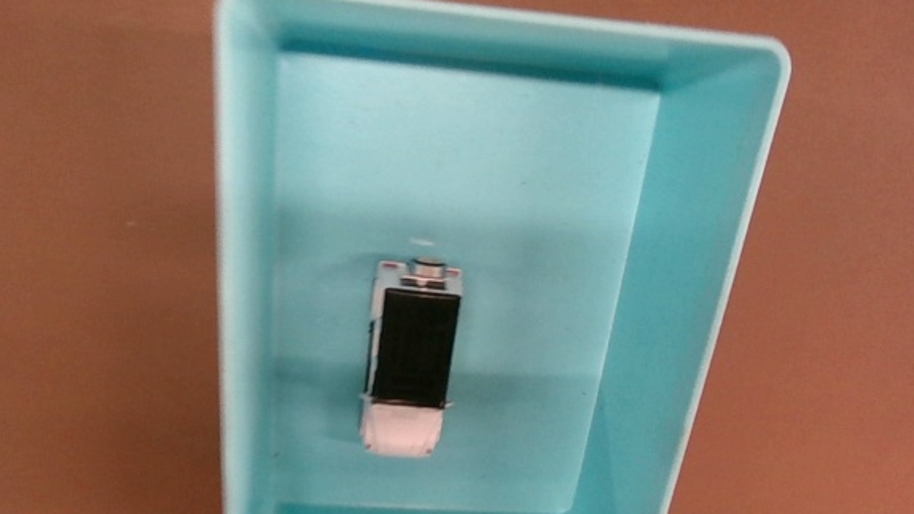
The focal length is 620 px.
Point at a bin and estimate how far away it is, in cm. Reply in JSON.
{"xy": [675, 280], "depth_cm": 33.3}
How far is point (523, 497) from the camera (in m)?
0.45
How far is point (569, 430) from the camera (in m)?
0.43
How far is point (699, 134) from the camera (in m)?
0.32
